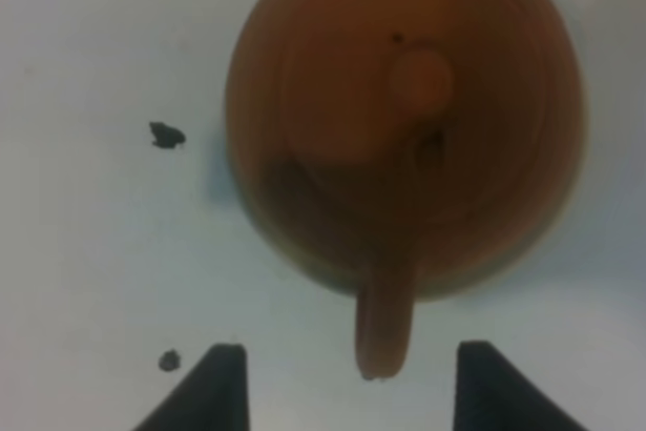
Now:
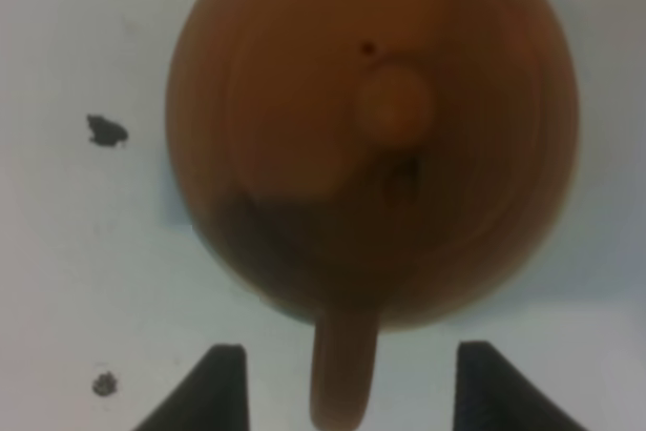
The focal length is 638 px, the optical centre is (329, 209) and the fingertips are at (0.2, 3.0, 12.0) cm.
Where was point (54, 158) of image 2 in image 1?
[121, 160]
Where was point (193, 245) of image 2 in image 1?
[243, 232]
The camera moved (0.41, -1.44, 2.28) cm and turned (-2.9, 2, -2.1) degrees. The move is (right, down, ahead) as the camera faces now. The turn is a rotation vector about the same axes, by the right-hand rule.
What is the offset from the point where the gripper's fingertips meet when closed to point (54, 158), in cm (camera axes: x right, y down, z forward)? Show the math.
Same point in image 1: (121, 160)
Lens distortion: small
Corrected for the turn = (121, 160) rotated by (2.9, -2, 2.1) degrees = (97, 118)
Shift in x = 97 - 54 = 43 px
Pixels from centre = 97 - 329 = -232 px
Depth = (focal length × move right - pixels from centre × move ahead) / shift = (638 × 0.41 - (-232) × 2.28) / 43 = (261.58 - (-528.96)) / 43 = 790.54 / 43 = 18.4 cm
Right of the camera = (x - centre x) × depth / focal length = (54 - 329) × 18.4 / 638 = -7.9 cm
Down from the camera = (y - centre y) × depth / focal length = (158 - 209) × 18.4 / 638 = -1.5 cm
From the fingertips = (right, down, depth) - fingertips = (-7.9, -1.5, 18.4) - (0.2, 3.0, 12.0) = (-8.1, -4.5, 6.4) cm
Between the fingers? no
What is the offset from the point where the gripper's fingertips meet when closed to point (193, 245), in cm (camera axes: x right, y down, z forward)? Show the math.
Same point in image 1: (243, 232)
Lens distortion: small
Corrected for the turn = (243, 232) rotated by (2.9, -2, 2.1) degrees = (220, 196)
Shift in y = 196 - 245 = -49 px
Pixels from centre = 196 - 209 = -13 px
Depth = (focal length × move down - pixels from centre × move ahead) / shift = (638 × (-1.44) - (-13) × 2.28) / (-49) = (-918.72 - (-29.64)) / (-49) = -889.08 / (-49) = 18.1 cm
Right of the camera = (x - centre x) × depth / focal length = (193 - 329) × 18.1 / 638 = -3.9 cm
Down from the camera = (y - centre y) × depth / focal length = (245 - 209) × 18.1 / 638 = 1.0 cm
From the fingertips = (right, down, depth) - fingertips = (-3.9, 1.0, 18.1) - (0.2, 3.0, 12.0) = (-4.1, -2.0, 6.1) cm
Between the fingers? no
